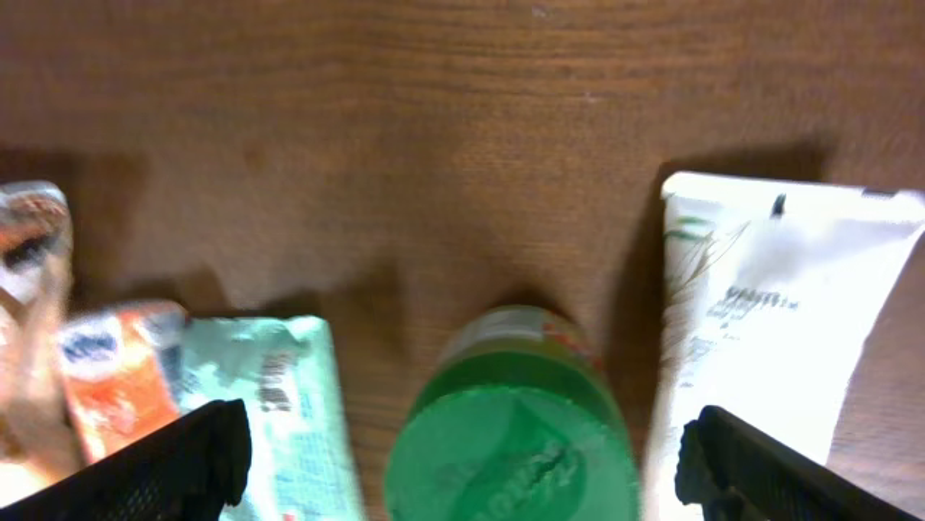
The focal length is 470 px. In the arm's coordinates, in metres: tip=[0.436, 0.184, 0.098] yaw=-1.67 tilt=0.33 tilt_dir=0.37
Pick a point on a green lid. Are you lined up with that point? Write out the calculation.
Green lid: pixel (512, 449)
Spot straight below the gripper: (474, 383)
Error right in the image ~ 0.009 m
Error up in the image ~ -0.014 m
Image right, in the arm's axes = (cos(yaw), sin(yaw)) = (cos(-1.67), sin(-1.67)) = (-0.099, -0.995)
Image up, in the arm's axes = (-sin(yaw), cos(yaw)) = (0.995, -0.099)
Move = error right * image right + error up * image up = 0.009 * (-0.099, -0.995) + (-0.014) * (0.995, -0.099) = (-0.015, -0.008) m
Goal = tip + move = (0.436, 0.184) + (-0.015, -0.008) = (0.421, 0.176) m
Length of the move = sqrt((-0.015)**2 + (-0.008)**2) = 0.017 m
Lined up (within 0.02 m)? 0.017 < 0.02, so yes
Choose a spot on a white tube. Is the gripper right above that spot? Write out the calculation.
White tube: pixel (788, 252)
Spot straight below the gripper: (474, 383)
Error right in the image ~ 0.097 m
Error up in the image ~ 0.030 m
Image right, in the arm's axes = (cos(yaw), sin(yaw)) = (cos(-1.67), sin(-1.67)) = (-0.099, -0.995)
Image up, in the arm's axes = (-sin(yaw), cos(yaw)) = (0.995, -0.099)
Move = error right * image right + error up * image up = 0.097 * (-0.099, -0.995) + 0.030 * (0.995, -0.099) = (0.020, -0.099) m
Goal = tip + move = (0.436, 0.184) + (0.020, -0.099) = (0.456, 0.085) m
Length of the move = sqrt(0.020**2 + (-0.099)**2) = 0.101 m
Lined up (within 0.02 m)? 0.101 >= 0.02, so no
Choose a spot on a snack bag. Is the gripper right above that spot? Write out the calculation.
Snack bag: pixel (113, 340)
Spot straight below the gripper: (474, 383)
Error right in the image ~ -0.163 m
Error up in the image ~ -0.014 m (measured in the arm's xy plane; from this camera angle, the point appears above the landing spot)
Image right, in the arm's axes = (cos(yaw), sin(yaw)) = (cos(-1.67), sin(-1.67)) = (-0.099, -0.995)
Image up, in the arm's axes = (-sin(yaw), cos(yaw)) = (0.995, -0.099)
Move = error right * image right + error up * image up = -0.163 * (-0.099, -0.995) + (-0.014) * (0.995, -0.099) = (0.002, 0.164) m
Goal = tip + move = (0.436, 0.184) + (0.002, 0.164) = (0.438, 0.348) m
Length of the move = sqrt(0.002**2 + 0.164**2) = 0.164 m
Lined up (within 0.02 m)? 0.164 >= 0.02, so no
